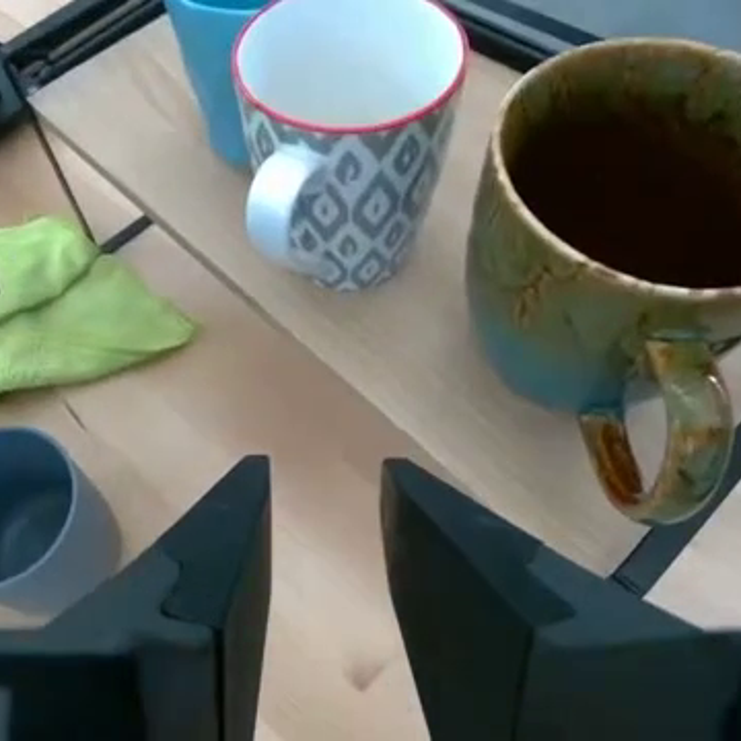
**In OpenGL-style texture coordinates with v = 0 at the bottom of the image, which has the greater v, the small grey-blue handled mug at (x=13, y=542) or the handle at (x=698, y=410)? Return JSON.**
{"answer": "the handle"}

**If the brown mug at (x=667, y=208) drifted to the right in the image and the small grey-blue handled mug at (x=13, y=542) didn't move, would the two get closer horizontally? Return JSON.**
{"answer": "no"}

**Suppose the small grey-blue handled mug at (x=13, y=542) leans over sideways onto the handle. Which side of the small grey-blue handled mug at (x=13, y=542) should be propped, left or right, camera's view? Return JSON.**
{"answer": "right"}

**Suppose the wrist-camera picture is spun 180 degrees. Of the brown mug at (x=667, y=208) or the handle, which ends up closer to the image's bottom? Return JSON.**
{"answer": "the brown mug"}

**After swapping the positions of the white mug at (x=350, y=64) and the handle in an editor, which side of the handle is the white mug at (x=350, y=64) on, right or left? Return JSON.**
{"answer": "right"}

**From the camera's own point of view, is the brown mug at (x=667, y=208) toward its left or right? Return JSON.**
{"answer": "right"}

